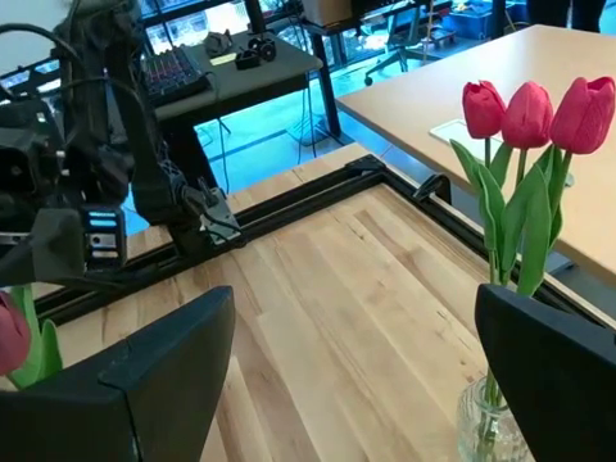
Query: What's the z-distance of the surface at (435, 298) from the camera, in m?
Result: 0.544 m
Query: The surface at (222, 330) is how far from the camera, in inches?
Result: 3.8 in
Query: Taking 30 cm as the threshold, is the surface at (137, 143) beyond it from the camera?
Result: yes
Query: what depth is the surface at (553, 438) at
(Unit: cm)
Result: 7.5 cm
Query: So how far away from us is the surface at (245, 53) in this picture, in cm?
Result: 107.7 cm
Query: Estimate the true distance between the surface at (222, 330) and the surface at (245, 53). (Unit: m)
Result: 1.102 m
